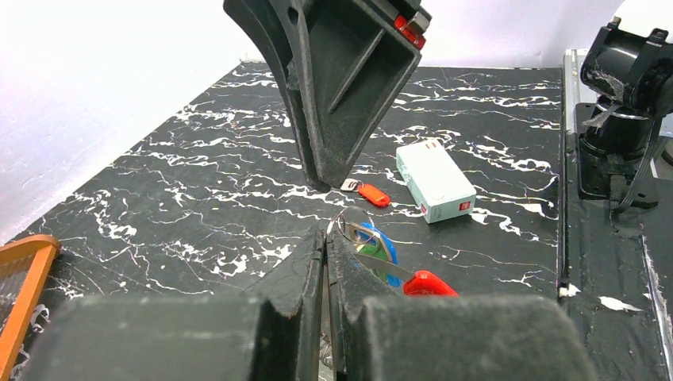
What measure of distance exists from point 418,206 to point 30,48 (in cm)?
61.1

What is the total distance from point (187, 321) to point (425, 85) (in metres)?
0.66

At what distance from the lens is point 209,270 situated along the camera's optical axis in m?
0.40

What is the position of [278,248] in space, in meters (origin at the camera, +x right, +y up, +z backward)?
(-0.061, -0.064, -0.407)

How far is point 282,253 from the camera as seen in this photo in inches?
15.73

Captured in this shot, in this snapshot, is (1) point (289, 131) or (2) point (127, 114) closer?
(1) point (289, 131)

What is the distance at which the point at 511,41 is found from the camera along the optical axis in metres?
0.64

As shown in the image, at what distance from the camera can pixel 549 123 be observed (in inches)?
19.31

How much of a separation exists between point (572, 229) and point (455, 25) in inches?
18.32

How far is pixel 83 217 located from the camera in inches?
20.31

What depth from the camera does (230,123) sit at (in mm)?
650

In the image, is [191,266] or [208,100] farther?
[208,100]

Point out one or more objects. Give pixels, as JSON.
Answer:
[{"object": "keyring", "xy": [351, 225]}]

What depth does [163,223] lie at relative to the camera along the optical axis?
1.560 feet

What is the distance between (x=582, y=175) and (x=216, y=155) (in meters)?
0.52

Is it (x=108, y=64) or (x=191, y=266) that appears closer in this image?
(x=191, y=266)

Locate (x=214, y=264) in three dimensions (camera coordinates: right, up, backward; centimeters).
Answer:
(-13.7, -8.4, -40.5)

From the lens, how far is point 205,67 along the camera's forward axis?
79.7cm
